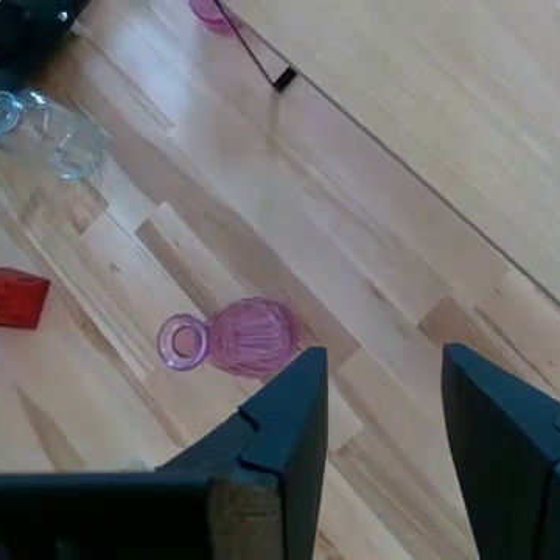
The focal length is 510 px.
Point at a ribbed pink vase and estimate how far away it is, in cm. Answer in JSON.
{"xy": [243, 341], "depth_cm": 36.1}
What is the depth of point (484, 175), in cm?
27.9
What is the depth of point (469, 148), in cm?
28.2
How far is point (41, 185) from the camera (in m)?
0.512
